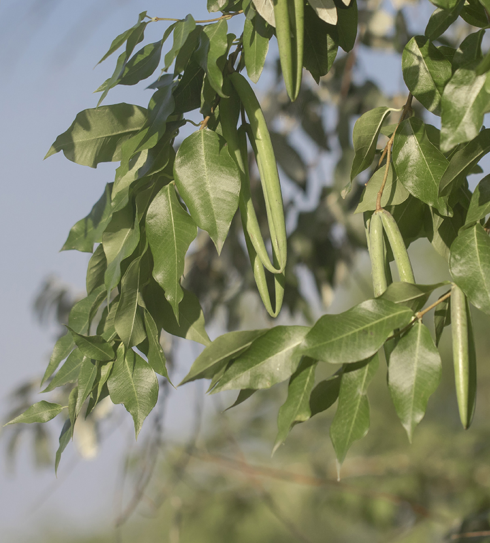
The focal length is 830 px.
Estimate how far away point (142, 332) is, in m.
0.517
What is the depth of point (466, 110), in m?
0.436
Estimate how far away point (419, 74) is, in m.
0.510
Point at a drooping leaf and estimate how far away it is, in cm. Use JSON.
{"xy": [169, 242], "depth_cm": 50.2}
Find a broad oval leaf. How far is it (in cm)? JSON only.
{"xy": [208, 182], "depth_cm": 49.4}
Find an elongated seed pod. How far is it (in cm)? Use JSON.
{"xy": [264, 170], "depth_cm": 51.7}
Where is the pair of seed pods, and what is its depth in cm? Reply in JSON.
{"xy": [266, 181], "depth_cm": 51.5}
